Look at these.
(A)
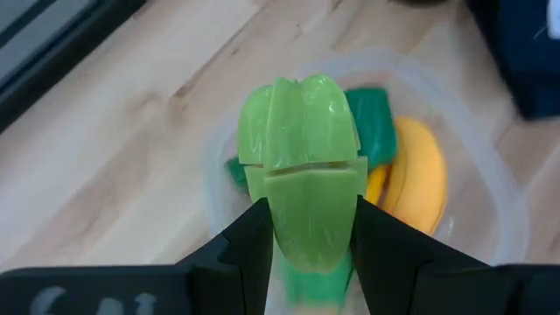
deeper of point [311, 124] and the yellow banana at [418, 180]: The yellow banana at [418, 180]
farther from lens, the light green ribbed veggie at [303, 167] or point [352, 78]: Point [352, 78]
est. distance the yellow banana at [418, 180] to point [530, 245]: 4.1 in
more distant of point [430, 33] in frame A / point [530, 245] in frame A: Point [430, 33] in frame A
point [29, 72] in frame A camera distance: 9.6 in
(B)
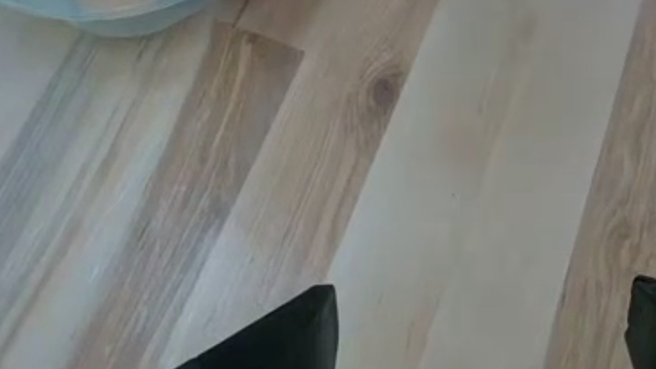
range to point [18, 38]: 10.2 in
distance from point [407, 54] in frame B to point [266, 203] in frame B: 3.4 in
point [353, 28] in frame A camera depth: 9.9 in
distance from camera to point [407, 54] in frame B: 9.8 in
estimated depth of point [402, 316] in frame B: 8.5 in
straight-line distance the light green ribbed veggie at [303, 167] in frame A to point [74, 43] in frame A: 10.9 in
